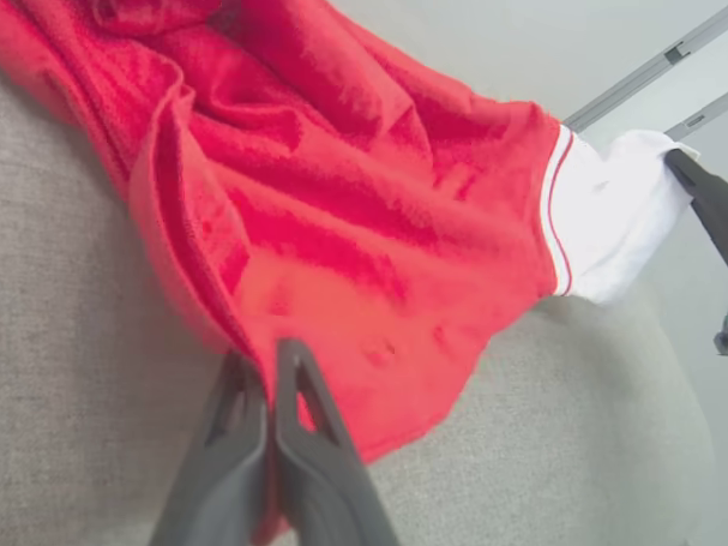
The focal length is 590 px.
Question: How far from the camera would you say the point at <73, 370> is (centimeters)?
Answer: It's roughly 14.2 cm from the lens.

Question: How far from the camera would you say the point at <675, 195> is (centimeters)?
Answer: It's roughly 35.2 cm from the lens.

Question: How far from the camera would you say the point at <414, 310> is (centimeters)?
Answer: It's roughly 22.4 cm from the lens.

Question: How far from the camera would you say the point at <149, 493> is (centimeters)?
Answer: It's roughly 14.5 cm from the lens.

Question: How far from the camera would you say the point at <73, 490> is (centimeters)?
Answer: It's roughly 13.0 cm from the lens.

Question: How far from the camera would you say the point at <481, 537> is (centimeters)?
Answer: It's roughly 24.0 cm from the lens.

